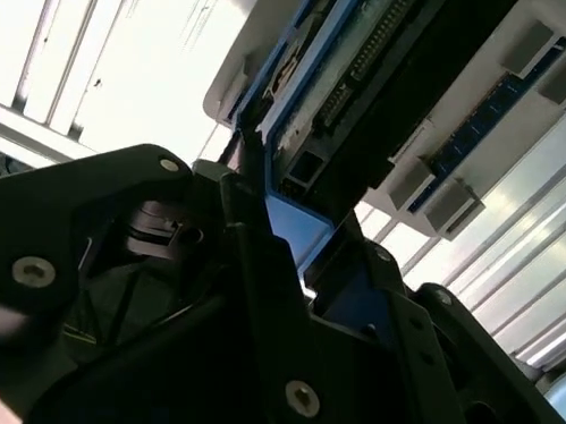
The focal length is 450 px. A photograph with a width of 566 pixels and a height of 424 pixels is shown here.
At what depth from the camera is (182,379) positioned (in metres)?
0.067

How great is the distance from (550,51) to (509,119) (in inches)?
2.14

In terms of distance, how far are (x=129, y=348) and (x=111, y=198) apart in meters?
0.033

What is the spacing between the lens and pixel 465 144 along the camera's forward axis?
0.967 feet

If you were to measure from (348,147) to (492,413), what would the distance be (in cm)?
6.5

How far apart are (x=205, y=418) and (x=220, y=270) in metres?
0.032

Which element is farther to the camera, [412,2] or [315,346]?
[412,2]

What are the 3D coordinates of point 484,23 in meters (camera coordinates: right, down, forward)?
(0.042, -0.040, 0.096)

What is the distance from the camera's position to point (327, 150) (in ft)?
0.373

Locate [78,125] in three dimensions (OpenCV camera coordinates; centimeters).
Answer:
(-14.2, -6.0, 30.4)

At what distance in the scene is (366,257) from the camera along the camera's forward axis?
0.121 meters

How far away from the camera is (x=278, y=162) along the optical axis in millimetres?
126

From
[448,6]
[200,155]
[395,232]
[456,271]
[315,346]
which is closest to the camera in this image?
[315,346]

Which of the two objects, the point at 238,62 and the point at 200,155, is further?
the point at 200,155

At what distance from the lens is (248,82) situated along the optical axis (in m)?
0.277

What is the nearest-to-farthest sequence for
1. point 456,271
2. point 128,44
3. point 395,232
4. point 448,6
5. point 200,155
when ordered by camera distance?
point 448,6 → point 128,44 → point 200,155 → point 395,232 → point 456,271

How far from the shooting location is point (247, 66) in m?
0.278

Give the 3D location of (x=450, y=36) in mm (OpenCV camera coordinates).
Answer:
(36, -37, 97)

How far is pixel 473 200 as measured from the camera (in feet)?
1.029

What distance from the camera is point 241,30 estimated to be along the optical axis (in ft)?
0.894

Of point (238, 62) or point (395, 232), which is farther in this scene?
point (395, 232)

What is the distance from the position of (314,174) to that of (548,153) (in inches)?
11.14
